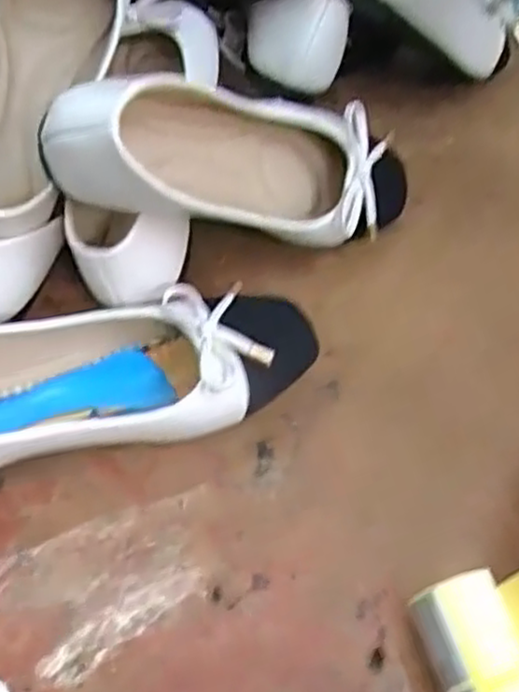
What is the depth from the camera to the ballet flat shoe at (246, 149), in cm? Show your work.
Edges: (41, 133), (407, 186)
Real size across the view ≈ 21.7 cm
Size in the image = √((407 - 41)² + (186 - 133)²) = 370 px
Focal length ≈ 730 px
Depth = focal length · real size / size in the image = 730 · 21.7 / 370 = 42.8 cm
